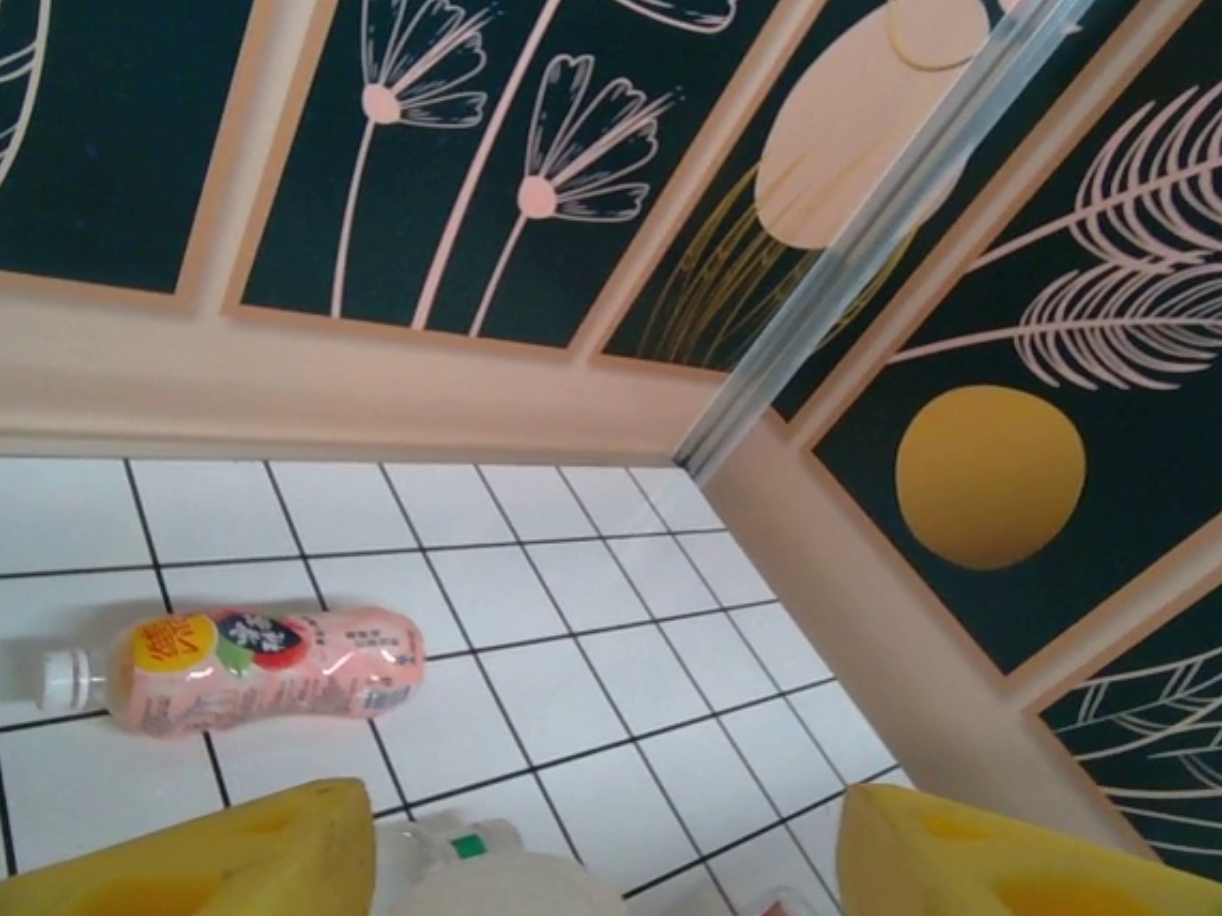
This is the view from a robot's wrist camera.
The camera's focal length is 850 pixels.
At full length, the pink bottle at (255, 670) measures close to 8.0 inches.
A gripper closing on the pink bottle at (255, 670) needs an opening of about 2.6 inches.
